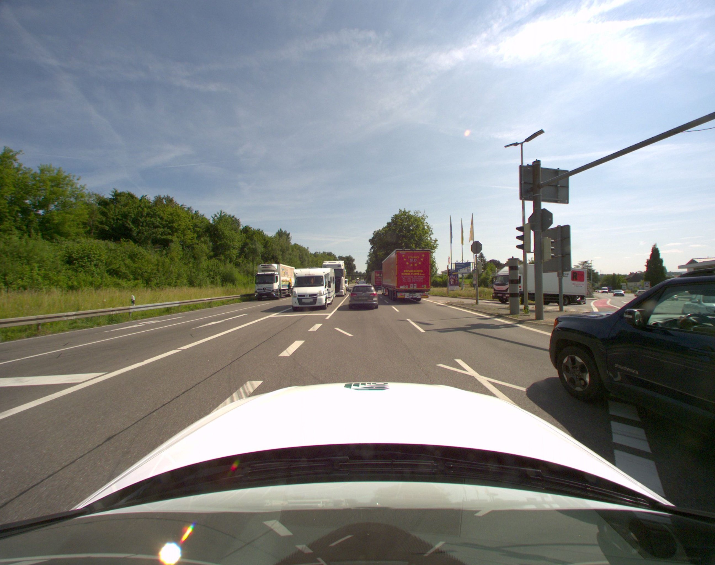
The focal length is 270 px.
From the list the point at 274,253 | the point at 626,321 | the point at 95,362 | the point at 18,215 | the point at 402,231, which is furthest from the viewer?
the point at 274,253

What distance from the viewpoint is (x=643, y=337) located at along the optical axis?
2.66m

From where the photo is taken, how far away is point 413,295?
64.4 ft

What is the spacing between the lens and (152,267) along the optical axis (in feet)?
116

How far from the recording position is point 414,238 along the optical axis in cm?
5742

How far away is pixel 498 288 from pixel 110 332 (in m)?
26.5

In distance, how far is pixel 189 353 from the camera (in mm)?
6316

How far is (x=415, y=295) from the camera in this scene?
19.6 meters

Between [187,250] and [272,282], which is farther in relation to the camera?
[187,250]

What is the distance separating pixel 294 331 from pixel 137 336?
554 cm

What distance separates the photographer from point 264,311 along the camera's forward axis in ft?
55.3

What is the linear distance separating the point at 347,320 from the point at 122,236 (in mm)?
42542

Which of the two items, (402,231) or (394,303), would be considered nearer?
(394,303)

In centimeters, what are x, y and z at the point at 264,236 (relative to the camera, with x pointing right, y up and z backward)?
(-2672, 1217, -7332)

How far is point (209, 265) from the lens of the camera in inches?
1702

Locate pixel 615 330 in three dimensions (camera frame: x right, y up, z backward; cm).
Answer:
(280, -55, -297)

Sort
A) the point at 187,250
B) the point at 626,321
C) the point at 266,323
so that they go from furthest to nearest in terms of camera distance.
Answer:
the point at 187,250, the point at 266,323, the point at 626,321

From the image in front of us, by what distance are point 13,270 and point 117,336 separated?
23.7 meters

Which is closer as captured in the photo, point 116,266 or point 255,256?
point 116,266

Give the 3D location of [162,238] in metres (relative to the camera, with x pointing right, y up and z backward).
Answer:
(-30.03, 6.30, -40.10)

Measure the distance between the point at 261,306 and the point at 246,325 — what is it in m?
11.7

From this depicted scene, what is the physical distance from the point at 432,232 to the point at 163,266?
5210cm

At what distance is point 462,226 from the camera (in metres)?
43.0
